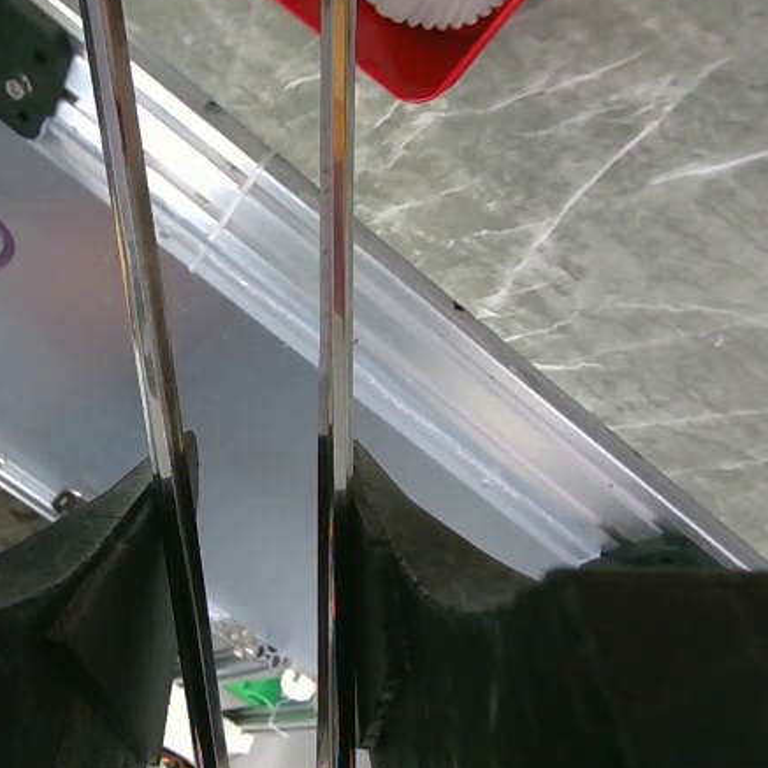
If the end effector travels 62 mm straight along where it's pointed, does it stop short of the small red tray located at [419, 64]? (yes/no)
Yes.
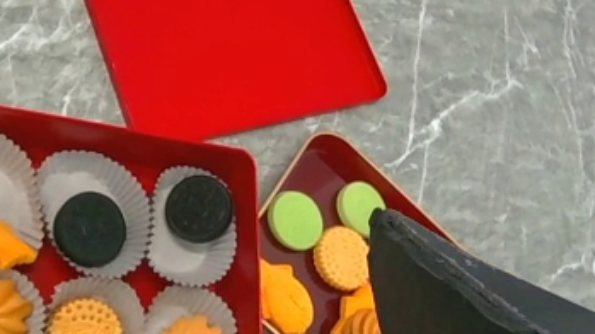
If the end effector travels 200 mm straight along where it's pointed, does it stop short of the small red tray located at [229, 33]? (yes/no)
Yes.
